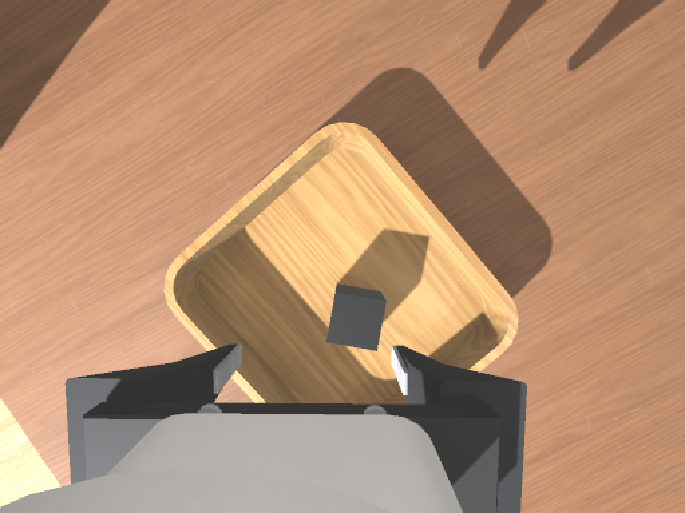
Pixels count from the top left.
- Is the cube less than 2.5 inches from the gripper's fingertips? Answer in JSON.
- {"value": false}
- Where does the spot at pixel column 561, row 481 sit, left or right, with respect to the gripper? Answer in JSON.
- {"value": "right"}
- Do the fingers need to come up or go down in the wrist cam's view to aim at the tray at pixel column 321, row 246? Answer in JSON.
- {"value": "up"}
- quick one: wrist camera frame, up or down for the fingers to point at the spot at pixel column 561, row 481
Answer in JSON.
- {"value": "down"}
